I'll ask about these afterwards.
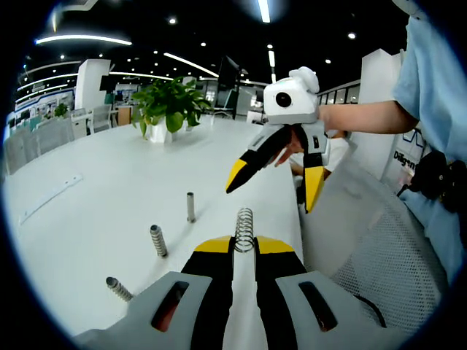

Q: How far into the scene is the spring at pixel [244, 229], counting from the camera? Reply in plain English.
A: The depth is 12.7 centimeters.
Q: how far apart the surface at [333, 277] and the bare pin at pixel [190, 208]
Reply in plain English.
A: Somewhere around 26.1 centimeters.
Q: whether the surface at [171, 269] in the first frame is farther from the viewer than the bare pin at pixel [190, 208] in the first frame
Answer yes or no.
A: No.
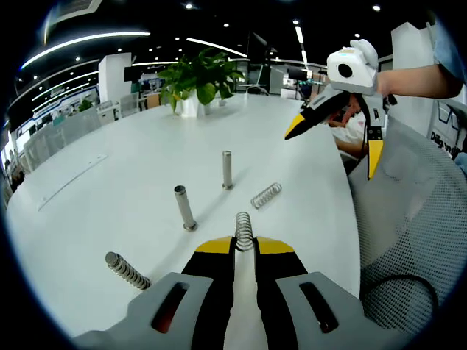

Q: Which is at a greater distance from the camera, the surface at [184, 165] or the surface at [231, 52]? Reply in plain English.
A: The surface at [231, 52] is farther.
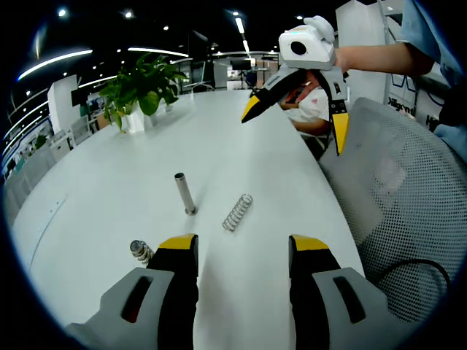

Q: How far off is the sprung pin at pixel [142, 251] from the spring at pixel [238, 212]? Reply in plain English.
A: roughly 12.2 centimeters
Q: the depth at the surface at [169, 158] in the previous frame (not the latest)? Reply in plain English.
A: It's roughly 31.9 centimeters from the lens.
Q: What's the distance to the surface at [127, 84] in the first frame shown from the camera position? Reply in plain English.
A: 416.9 centimeters or so.
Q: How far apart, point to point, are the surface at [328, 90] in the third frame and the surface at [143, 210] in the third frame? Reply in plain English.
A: Around 30.8 centimeters.
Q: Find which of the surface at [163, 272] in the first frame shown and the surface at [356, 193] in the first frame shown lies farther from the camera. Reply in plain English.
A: It would be the surface at [356, 193] in the first frame shown.
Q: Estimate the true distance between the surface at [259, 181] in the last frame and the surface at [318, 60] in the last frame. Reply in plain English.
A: Around 20.1 centimeters, point to point.
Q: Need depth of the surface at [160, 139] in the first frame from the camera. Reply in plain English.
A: About 62.0 centimeters from the camera.
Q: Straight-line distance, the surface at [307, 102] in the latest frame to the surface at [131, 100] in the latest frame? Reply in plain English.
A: 100.5 centimeters or so.
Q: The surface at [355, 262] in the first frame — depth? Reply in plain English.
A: About 15.1 centimeters.
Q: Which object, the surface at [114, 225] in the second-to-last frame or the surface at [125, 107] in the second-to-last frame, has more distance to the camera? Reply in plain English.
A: The surface at [125, 107] in the second-to-last frame, it's more distant.
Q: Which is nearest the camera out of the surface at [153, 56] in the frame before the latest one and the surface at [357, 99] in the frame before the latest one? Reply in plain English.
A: The surface at [357, 99] in the frame before the latest one sits closer.
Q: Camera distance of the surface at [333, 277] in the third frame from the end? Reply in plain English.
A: Roughly 16.2 centimeters from the viewpoint.
